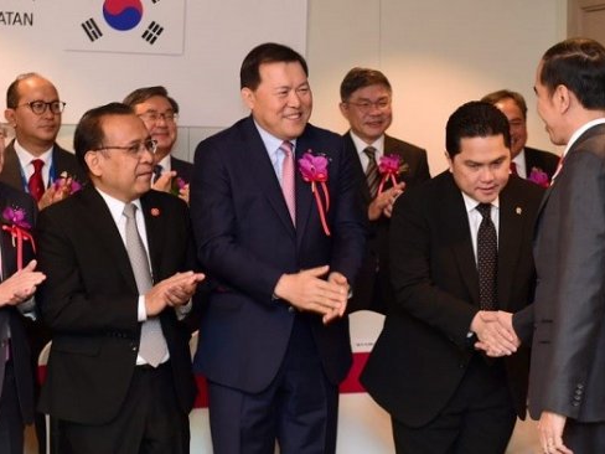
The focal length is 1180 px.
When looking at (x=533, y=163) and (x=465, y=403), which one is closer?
(x=465, y=403)

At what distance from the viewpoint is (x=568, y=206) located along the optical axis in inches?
122

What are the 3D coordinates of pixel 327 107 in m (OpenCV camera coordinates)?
(0.15, -0.73, 7.17)

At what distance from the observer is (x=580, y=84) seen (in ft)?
10.5

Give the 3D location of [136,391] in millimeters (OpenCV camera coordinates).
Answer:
(-532, 529, 3814)

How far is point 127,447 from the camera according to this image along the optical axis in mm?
3789

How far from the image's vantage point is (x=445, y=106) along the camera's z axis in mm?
7469

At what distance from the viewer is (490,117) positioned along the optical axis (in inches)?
153

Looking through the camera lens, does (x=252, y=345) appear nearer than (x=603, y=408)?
No

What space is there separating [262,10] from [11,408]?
3.66m

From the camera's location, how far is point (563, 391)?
308 cm

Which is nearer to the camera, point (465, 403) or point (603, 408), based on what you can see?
point (603, 408)

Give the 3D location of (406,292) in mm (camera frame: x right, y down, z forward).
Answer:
(343, 216, 3920)

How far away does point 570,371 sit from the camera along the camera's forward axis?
308cm

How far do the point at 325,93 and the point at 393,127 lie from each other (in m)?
0.51

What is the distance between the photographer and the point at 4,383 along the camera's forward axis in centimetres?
381

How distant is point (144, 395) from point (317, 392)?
0.57 metres

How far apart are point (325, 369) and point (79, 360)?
2.61ft

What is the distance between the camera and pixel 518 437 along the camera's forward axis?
16.0 ft

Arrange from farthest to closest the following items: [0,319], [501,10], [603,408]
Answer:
[501,10], [0,319], [603,408]

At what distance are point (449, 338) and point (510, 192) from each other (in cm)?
54

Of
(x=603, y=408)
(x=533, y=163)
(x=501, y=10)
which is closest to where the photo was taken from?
(x=603, y=408)

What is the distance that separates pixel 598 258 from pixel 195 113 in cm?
407
